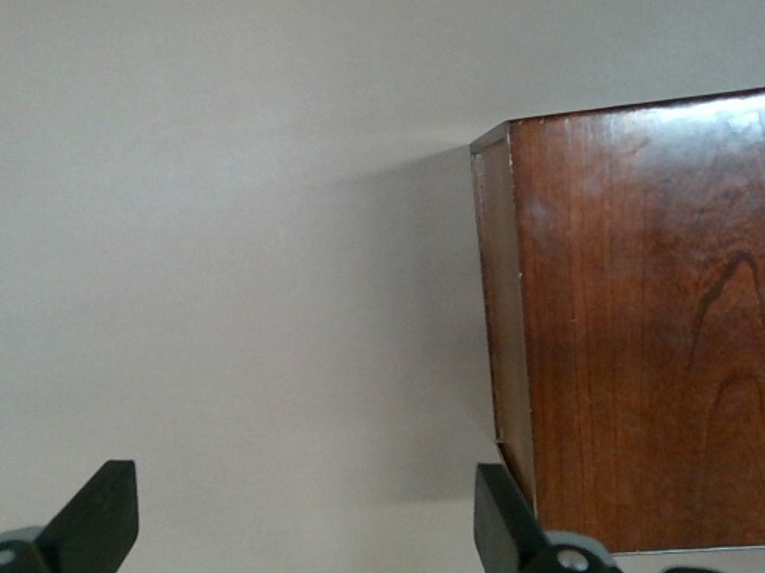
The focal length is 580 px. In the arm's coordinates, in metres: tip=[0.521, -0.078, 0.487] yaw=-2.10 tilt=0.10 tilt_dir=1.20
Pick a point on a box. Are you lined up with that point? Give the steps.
Box: at (664, 315)
Spot straight below the gripper: (377, 286)
Error right in the image: about 0.220 m
Error up in the image: about 0.002 m
Image right, in the arm's axes = (cos(yaw), sin(yaw)) = (cos(-2.10), sin(-2.10)) = (-0.505, -0.863)
Image up, in the arm's axes = (-sin(yaw), cos(yaw)) = (0.863, -0.505)
Move = error right * image right + error up * image up = 0.220 * (-0.505, -0.863) + 0.002 * (0.863, -0.505) = (-0.109, -0.191) m
New position = tip + move = (0.521, -0.078) + (-0.109, -0.191) = (0.412, -0.269) m
Length of the move = sqrt((-0.109)^2 + (-0.191)^2) = 0.220 m
Lined up (within 0.02 m)? 0.220 >= 0.02, so no
